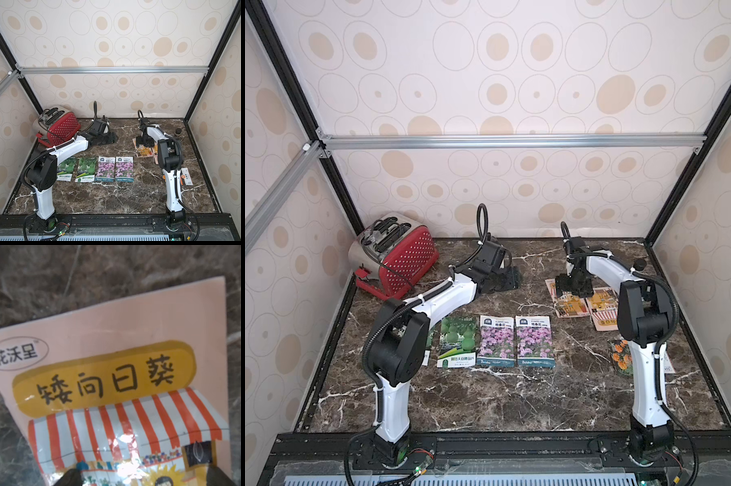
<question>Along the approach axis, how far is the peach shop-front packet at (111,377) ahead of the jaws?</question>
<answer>11 millimetres</answer>
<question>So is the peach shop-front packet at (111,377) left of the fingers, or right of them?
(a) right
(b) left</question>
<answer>b</answer>
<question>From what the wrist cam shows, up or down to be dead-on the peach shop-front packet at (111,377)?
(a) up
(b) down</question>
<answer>a</answer>
